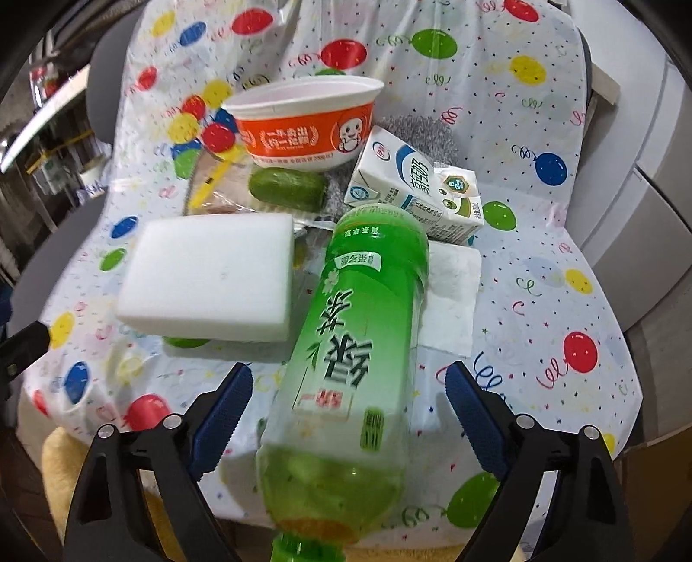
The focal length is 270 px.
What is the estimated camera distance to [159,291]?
0.117 meters

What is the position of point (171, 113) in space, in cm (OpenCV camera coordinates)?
(-24.1, -24.6, 24.3)

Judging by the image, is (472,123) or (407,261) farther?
(472,123)

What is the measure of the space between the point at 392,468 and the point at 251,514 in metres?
0.096

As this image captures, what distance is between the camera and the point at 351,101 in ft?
0.524

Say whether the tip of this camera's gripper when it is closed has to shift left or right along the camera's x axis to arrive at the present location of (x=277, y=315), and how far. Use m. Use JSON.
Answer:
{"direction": "left", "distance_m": 0.034}

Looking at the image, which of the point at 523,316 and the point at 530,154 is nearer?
the point at 523,316

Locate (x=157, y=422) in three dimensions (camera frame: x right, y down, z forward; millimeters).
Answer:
(-126, 85, 128)

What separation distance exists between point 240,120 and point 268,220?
10.6 cm

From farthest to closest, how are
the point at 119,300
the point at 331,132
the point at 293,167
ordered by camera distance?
1. the point at 293,167
2. the point at 331,132
3. the point at 119,300

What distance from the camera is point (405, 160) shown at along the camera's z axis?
0.197 meters

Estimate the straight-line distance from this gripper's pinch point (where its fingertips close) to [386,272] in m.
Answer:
0.050

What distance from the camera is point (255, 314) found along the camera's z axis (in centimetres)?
12.1

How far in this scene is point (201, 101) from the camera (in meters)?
0.234

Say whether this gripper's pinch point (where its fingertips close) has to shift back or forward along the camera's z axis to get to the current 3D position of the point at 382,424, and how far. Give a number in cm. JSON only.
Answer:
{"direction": "back", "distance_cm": 4.0}

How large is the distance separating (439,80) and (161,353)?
1.217ft

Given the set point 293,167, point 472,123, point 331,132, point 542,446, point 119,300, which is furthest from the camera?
point 472,123

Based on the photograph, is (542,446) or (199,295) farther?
(199,295)

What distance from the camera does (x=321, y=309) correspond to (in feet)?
0.421

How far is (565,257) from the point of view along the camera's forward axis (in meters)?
0.247

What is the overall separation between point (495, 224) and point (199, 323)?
311 mm

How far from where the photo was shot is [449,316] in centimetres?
19.4

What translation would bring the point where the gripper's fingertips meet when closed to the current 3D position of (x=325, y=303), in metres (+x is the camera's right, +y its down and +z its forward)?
(-0.012, -0.032, 0.000)

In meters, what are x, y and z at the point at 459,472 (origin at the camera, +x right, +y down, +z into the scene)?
(0.067, 0.107, 0.125)

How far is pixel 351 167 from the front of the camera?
0.690 feet

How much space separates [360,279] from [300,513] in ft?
0.344

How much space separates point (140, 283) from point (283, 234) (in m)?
0.088
